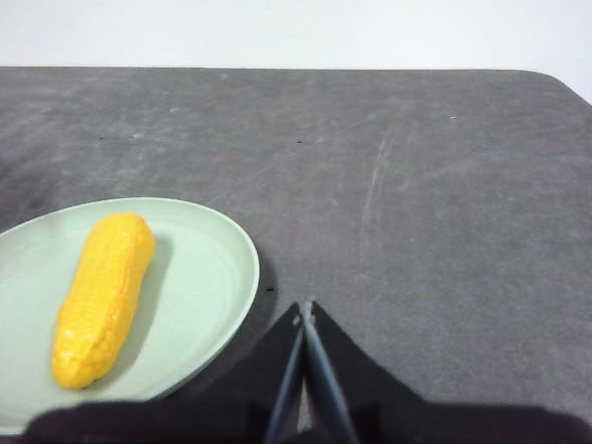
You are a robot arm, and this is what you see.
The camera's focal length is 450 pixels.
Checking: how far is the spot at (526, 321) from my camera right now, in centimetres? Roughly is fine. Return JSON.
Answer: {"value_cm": 28}
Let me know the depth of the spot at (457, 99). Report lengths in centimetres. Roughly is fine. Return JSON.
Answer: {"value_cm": 61}
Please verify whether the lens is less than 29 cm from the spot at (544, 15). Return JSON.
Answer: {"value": false}
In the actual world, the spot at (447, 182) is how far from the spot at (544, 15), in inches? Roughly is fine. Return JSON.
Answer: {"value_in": 17}
